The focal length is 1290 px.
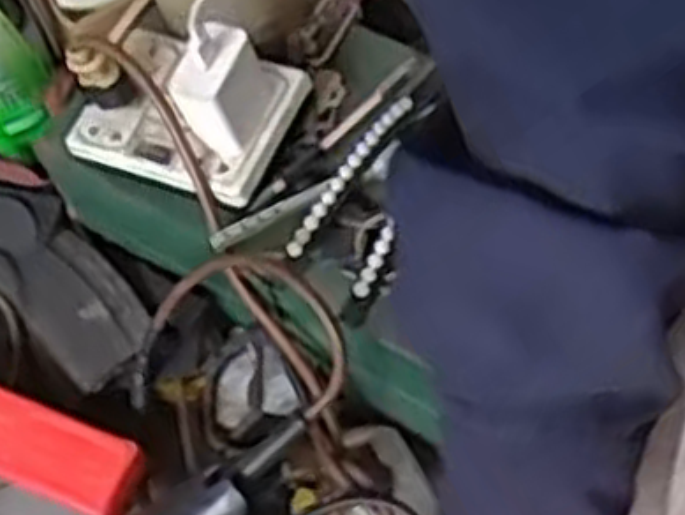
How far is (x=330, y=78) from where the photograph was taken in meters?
0.698

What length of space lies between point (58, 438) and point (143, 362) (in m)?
0.061

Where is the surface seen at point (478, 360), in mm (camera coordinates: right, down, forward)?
(43, 33, 409)

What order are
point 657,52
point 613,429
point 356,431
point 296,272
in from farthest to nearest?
point 356,431 → point 296,272 → point 613,429 → point 657,52

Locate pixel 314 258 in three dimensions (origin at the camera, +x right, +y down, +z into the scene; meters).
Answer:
(-0.014, 0.001, 0.653)

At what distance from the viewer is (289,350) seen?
0.701 metres

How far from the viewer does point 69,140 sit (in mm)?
696

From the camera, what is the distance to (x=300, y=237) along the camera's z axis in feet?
2.153

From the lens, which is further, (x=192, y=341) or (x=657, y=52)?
(x=192, y=341)

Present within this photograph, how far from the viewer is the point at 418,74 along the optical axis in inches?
27.31

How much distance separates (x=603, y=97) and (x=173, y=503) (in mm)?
344

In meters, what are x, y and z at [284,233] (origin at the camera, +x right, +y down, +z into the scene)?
(-0.030, -0.012, 0.660)

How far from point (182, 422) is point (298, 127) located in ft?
0.623

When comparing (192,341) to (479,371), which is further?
(192,341)

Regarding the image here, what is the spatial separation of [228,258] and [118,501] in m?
0.151

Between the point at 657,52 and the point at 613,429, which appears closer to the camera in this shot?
the point at 657,52

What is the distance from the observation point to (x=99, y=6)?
0.773 m

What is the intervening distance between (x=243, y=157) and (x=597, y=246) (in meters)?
0.288

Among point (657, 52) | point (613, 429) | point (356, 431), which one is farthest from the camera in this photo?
point (356, 431)

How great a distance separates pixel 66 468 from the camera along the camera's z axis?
69.0 centimetres

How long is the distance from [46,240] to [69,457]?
15.5 cm

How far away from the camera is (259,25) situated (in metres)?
0.696

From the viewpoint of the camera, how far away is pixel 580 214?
0.409 metres
